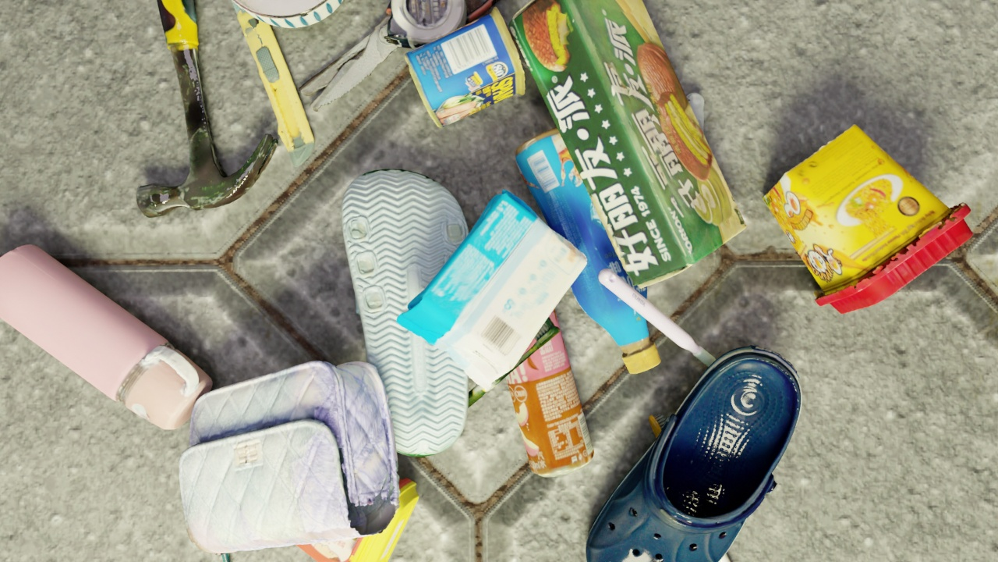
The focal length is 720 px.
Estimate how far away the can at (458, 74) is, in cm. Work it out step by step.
Edge pixels: (417, 90), (516, 47)
True size ≈ 9.0 cm
Size in pixels = √((516 - 417)² + (90 - 47)²) = 108 px
Depth = focal length · true size / size in pixels = 720 · 9.0 / 108 = 60.0 cm
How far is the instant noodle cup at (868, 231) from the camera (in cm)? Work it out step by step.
Edge pixels: (819, 305), (962, 204)
True size ≈ 14.7 cm
Size in pixels = √((962 - 819)² + (305 - 204)²) = 175 px
Depth = focal length · true size / size in pixels = 720 · 14.7 / 175 = 60.5 cm
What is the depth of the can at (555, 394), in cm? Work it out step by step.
Edge pixels: (533, 352), (566, 473)
True size ≈ 10.9 cm
Size in pixels = √((566 - 533)² + (473 - 352)²) = 125 px
Depth = focal length · true size / size in pixels = 720 · 10.9 / 125 = 62.8 cm
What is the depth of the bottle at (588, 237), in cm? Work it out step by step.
Edge pixels: (534, 136), (641, 372)
True size ≈ 22.3 cm
Size in pixels = √((641 - 534)² + (372 - 136)²) = 259 px
Depth = focal length · true size / size in pixels = 720 · 22.3 / 259 = 62.0 cm
